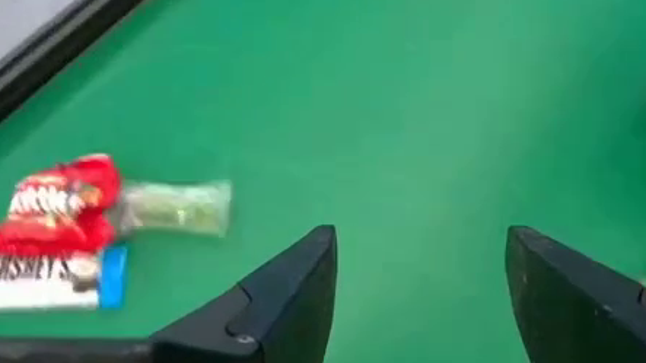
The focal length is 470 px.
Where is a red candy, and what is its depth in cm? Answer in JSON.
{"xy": [56, 225], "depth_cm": 25.1}
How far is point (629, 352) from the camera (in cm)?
5.9
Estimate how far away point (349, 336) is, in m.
0.254
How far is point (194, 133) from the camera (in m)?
0.300
